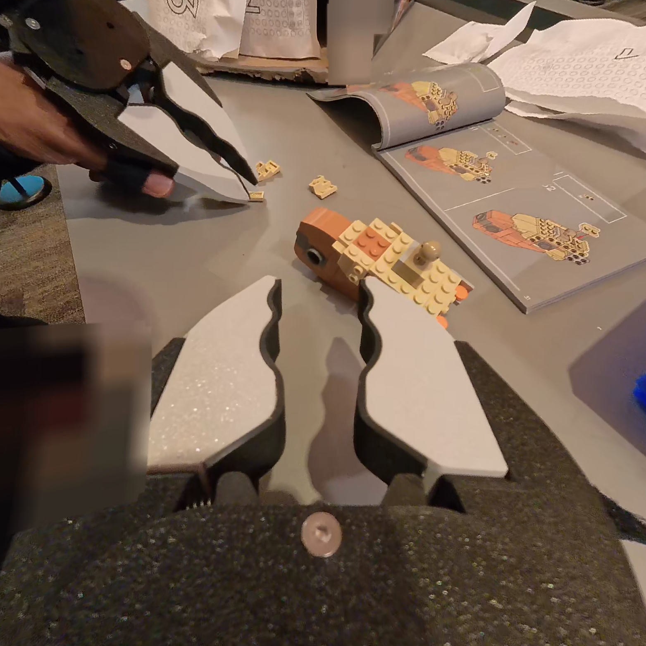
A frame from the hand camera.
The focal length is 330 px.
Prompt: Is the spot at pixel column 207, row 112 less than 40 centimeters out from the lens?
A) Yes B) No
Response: A

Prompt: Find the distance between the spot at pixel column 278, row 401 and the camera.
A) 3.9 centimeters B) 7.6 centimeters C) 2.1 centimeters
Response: B

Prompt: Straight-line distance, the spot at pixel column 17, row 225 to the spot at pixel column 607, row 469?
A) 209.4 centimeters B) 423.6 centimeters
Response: A

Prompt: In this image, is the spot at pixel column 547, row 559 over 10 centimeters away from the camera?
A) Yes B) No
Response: B

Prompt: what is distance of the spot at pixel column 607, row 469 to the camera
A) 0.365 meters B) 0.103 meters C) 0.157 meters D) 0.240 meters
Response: C

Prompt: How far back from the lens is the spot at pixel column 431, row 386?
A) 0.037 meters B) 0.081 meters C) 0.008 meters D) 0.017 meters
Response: B

